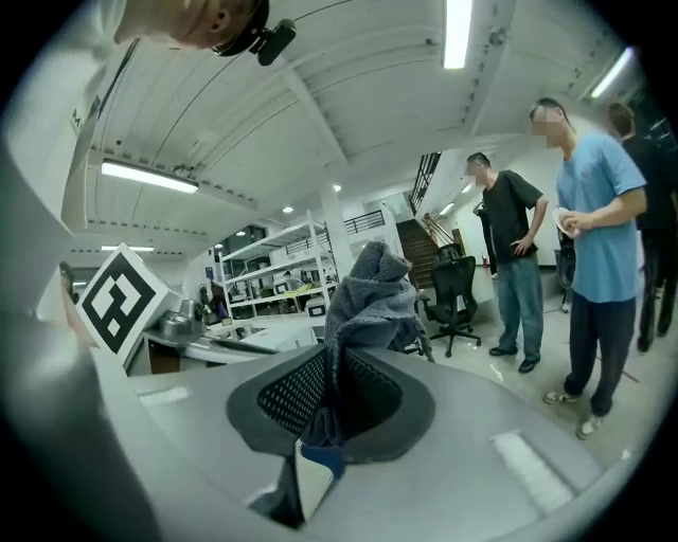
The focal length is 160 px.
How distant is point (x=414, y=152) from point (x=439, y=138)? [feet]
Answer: 1.5
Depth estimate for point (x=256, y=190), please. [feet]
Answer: 8.1
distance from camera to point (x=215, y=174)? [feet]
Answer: 5.7
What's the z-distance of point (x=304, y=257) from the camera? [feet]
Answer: 6.4
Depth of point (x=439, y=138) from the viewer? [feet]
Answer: 5.9
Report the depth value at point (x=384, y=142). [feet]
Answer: 6.5
